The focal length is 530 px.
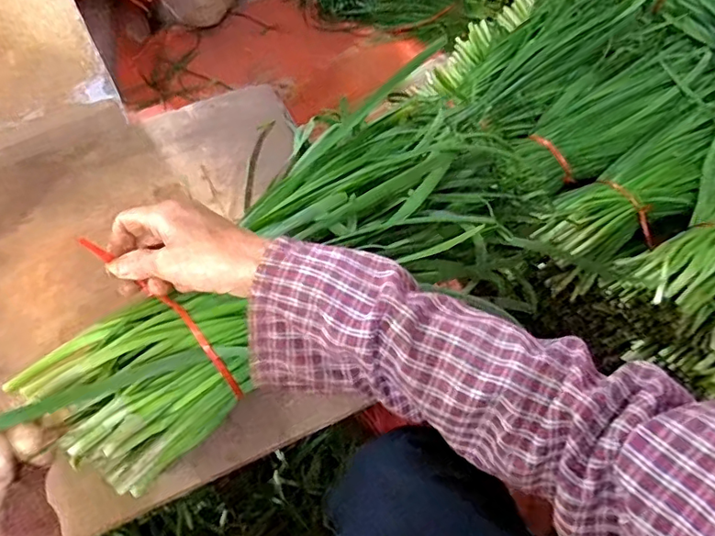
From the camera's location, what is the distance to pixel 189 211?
1.179ft

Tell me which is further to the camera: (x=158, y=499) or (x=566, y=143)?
(x=566, y=143)

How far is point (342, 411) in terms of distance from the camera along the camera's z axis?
42.4 cm

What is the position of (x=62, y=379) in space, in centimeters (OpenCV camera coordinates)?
(-18.3, 6.9, 31.7)

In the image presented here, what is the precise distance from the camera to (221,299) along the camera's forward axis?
14.82 inches

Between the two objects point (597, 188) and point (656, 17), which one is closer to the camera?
point (597, 188)

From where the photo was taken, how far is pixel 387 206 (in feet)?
1.464

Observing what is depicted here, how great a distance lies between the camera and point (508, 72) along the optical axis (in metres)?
0.811

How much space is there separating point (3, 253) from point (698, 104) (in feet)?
2.698

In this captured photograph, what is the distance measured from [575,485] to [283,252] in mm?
213

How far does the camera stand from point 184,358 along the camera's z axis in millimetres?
353

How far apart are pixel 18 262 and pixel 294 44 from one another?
952 mm

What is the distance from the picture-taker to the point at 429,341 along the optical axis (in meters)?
0.327

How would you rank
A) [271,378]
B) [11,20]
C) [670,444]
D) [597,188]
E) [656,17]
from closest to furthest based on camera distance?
[670,444] < [271,378] < [11,20] < [597,188] < [656,17]

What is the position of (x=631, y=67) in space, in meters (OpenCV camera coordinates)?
(0.378, -0.278, 0.765)

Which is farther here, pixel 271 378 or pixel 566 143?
pixel 566 143

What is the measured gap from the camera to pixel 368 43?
1.279 m

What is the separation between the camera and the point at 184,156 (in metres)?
0.586

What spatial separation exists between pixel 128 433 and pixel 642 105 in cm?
70.9

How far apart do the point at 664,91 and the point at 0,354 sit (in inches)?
32.03

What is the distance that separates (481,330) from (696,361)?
421 millimetres

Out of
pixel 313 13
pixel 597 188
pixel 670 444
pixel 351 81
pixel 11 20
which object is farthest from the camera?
pixel 313 13

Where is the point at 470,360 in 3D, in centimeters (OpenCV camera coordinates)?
(6.7, 5.5, 32.1)
